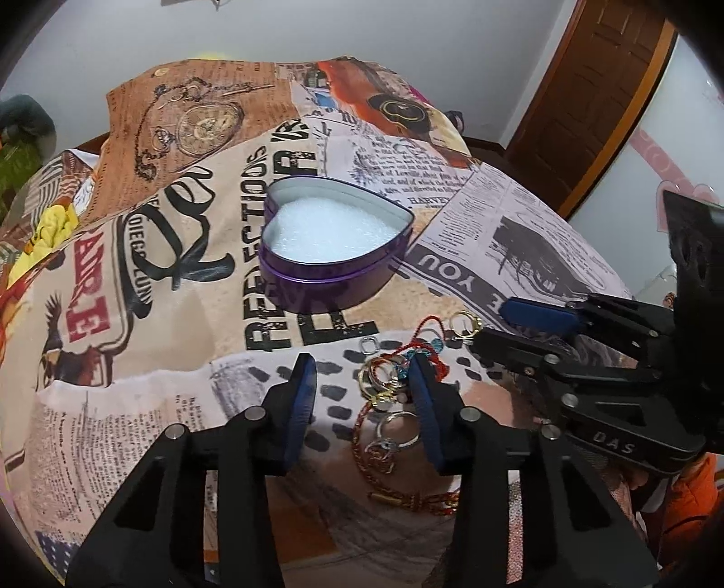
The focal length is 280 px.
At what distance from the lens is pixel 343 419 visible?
0.114 metres

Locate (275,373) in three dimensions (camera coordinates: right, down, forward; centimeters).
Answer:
(-4.1, 3.8, 12.1)

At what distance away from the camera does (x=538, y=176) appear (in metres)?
1.585

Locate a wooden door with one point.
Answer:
(588,100)

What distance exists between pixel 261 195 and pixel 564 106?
2070 millimetres

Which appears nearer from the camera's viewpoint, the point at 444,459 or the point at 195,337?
the point at 444,459

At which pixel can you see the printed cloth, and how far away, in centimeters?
(150, 290), 15.3 centimeters

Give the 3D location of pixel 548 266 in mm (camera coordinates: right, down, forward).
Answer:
(172, -23, 216)

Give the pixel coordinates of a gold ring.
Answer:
(466, 324)

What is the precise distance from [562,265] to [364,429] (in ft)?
0.796

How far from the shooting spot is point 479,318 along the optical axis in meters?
0.169

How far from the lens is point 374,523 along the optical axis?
81 mm

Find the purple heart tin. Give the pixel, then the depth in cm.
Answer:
[335, 247], 15.9 cm

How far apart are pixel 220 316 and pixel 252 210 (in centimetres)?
9.1

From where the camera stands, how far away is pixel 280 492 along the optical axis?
3.34 inches

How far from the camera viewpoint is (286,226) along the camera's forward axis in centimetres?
16.5

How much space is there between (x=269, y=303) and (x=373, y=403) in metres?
0.077

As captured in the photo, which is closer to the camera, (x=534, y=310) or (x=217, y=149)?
(x=534, y=310)

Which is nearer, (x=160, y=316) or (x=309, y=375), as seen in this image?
(x=309, y=375)

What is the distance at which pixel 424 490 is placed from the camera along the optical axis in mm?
91

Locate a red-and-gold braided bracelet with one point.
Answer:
(407, 500)

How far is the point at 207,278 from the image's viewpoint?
0.161 meters
